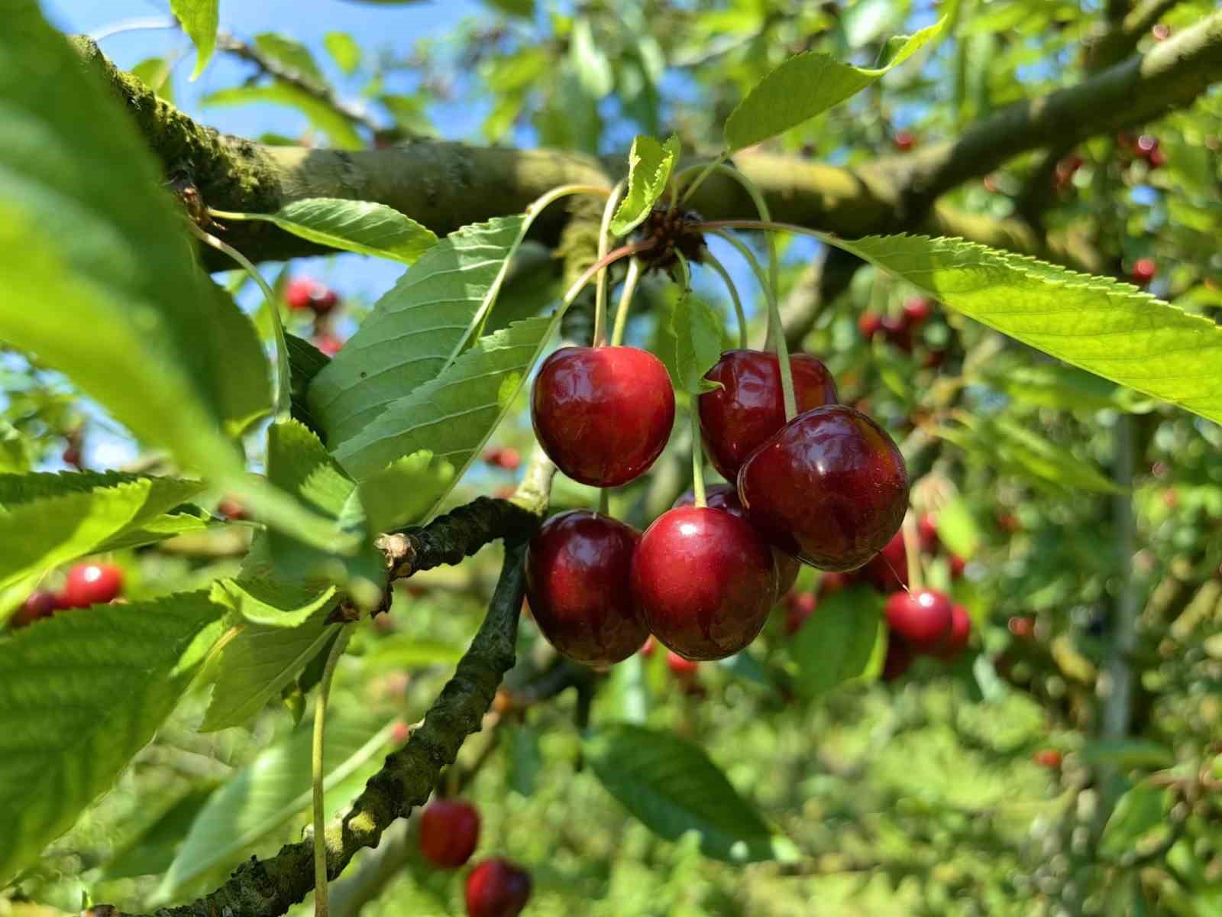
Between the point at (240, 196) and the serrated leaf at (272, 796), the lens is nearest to the point at (240, 196).
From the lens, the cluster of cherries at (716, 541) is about 7.7 in away.
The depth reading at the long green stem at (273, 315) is 7.5 in.
